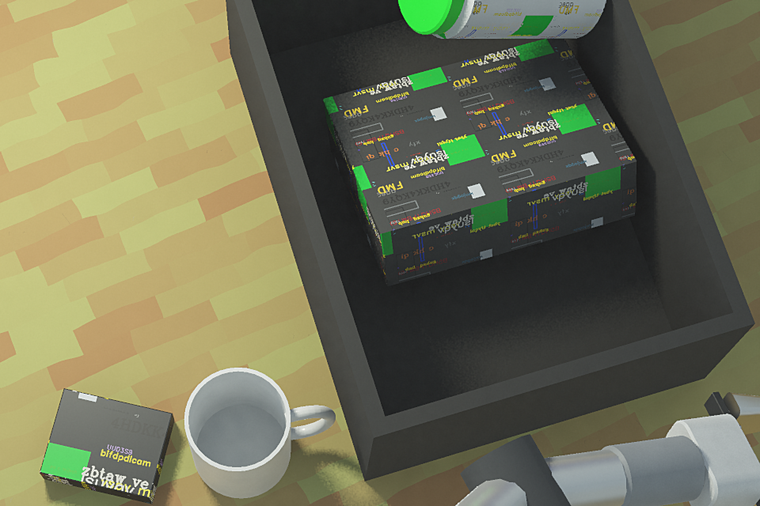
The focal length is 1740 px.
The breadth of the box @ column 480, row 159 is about 22 cm.
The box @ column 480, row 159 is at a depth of 140 cm.
